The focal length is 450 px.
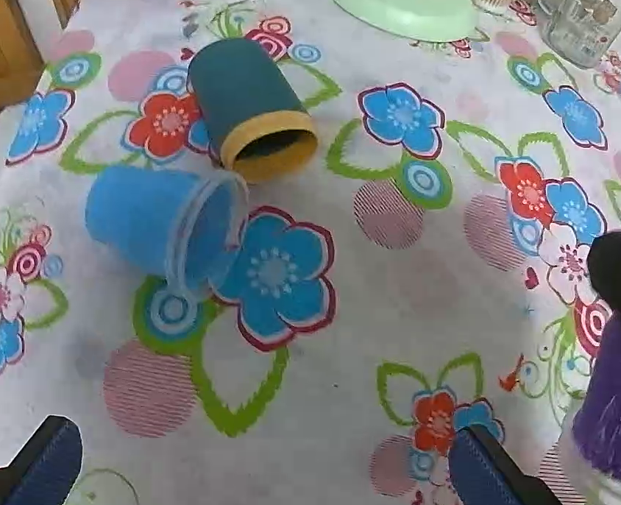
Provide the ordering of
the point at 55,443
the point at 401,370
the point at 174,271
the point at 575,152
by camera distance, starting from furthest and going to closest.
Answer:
the point at 575,152
the point at 401,370
the point at 174,271
the point at 55,443

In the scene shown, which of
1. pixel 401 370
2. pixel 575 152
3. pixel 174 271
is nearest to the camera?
pixel 174 271

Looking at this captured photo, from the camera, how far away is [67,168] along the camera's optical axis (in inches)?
11.99

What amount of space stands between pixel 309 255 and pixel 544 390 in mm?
194

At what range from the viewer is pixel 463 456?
104 millimetres

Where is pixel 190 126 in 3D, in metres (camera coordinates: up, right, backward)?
(0.099, -0.091, -0.334)

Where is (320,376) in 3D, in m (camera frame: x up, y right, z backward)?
(-0.075, 0.007, -0.267)

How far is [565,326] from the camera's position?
30.6cm

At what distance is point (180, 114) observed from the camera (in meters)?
0.339

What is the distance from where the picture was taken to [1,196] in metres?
0.287

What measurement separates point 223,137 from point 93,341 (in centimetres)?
15.3

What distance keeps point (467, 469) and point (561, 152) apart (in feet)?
1.258

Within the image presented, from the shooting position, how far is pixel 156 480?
0.741ft

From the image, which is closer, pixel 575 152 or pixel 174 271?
pixel 174 271

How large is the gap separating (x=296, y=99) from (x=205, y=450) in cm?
23.3

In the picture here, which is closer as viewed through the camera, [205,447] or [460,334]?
[205,447]

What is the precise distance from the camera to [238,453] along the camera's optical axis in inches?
9.47

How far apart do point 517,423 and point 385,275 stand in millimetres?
138

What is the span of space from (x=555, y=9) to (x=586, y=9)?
50 millimetres

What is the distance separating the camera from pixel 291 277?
0.291 metres

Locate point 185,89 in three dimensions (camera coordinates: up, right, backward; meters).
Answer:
(0.138, -0.101, -0.351)

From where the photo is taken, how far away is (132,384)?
0.811 ft
